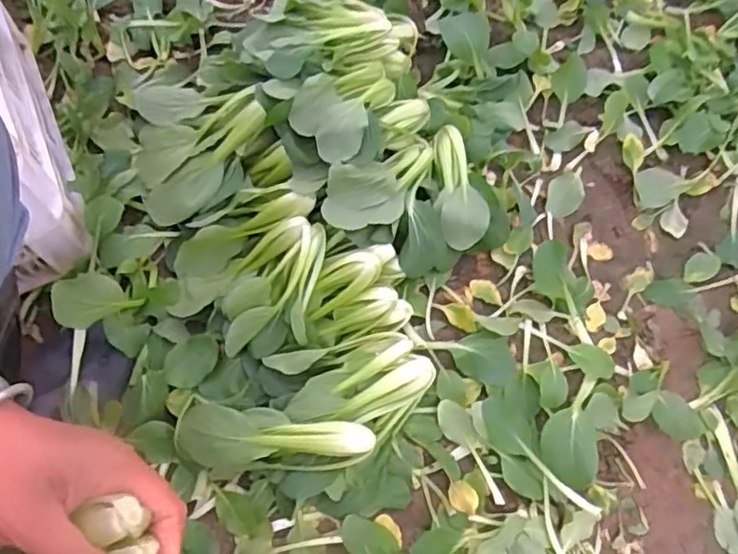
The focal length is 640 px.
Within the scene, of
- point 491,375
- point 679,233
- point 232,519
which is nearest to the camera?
point 232,519

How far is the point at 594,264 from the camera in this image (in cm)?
82.5

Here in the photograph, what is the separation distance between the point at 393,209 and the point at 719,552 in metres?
0.512

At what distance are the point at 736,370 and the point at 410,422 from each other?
380 mm

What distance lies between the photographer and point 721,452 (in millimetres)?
714

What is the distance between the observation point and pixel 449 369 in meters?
0.718

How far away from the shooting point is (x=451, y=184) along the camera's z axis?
74.9cm

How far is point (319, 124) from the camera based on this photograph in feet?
2.277

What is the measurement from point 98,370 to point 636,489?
602 millimetres

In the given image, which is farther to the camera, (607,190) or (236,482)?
(607,190)

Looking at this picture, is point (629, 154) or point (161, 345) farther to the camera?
point (629, 154)

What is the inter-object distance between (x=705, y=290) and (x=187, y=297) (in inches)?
24.68

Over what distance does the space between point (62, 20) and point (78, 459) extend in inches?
27.67

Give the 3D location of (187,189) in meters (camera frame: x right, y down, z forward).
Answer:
(-0.214, -0.103, 0.752)

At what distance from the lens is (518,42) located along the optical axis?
2.831ft

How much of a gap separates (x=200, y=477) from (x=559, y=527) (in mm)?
381

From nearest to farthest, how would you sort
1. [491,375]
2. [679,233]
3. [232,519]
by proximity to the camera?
[232,519] → [491,375] → [679,233]

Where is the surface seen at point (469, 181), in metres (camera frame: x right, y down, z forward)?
(0.117, -0.111, 0.744)

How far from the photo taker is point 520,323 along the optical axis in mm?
745

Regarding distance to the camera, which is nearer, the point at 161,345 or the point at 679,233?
the point at 161,345

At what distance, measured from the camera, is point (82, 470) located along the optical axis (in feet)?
1.084

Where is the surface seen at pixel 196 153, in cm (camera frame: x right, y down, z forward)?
(-20.4, -14.6, 75.4)

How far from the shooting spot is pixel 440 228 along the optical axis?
73.2 centimetres
